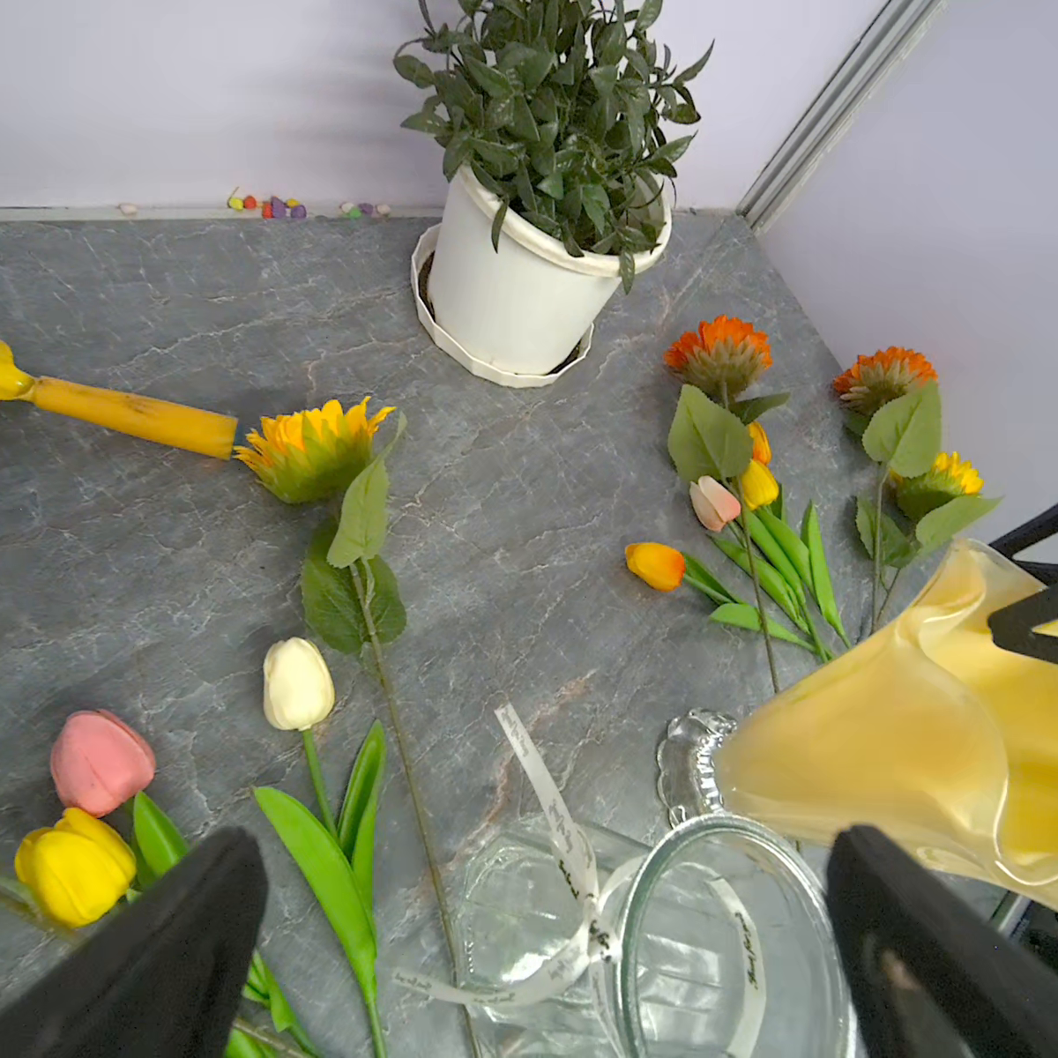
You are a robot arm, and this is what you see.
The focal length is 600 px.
- How wide is the white tulip located at (294, 670) from the gripper's point of view (mm)? A rough figure will do. Spell it out.
- Thirty-four millimetres
- I need to know which of the yellow tulip located at (71, 857) and the yellow sunflower located at (307, 453) is farther from the camera.
- The yellow sunflower
